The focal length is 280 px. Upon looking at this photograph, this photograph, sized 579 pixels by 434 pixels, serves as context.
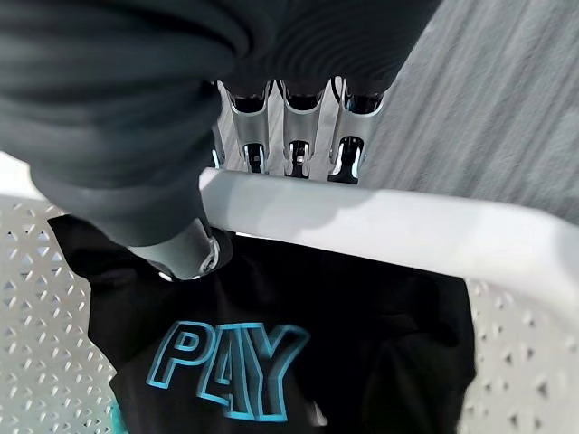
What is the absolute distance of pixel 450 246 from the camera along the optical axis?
0.087 m

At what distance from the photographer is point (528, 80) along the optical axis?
1.601 ft

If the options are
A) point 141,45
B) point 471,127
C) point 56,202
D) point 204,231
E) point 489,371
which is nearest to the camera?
point 141,45

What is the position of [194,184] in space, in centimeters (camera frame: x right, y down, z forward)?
(-2.0, -1.1, 7.0)

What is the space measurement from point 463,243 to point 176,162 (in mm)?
83

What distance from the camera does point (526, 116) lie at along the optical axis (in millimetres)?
492

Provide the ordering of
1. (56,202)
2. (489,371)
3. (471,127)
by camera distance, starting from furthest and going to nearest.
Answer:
(471,127)
(489,371)
(56,202)

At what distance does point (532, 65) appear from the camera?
1.590 ft

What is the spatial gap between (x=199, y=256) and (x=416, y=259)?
0.070 m

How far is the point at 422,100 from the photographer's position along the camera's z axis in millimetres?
565

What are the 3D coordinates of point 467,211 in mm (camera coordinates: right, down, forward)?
(56, -6, 84)

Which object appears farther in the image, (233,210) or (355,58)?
(233,210)

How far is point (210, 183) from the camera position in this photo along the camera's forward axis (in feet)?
0.370

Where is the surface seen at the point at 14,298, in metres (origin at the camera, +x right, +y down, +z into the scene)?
(-0.189, 0.049, 0.206)

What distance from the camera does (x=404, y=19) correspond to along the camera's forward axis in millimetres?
55

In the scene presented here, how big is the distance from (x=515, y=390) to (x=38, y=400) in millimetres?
319

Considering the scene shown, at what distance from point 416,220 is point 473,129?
0.576 meters

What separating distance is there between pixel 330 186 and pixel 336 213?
10 mm

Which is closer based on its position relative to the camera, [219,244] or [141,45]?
[141,45]

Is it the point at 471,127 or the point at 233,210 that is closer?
the point at 233,210

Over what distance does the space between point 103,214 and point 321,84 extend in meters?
0.075

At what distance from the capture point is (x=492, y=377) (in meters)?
0.131

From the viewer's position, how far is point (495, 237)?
0.268ft
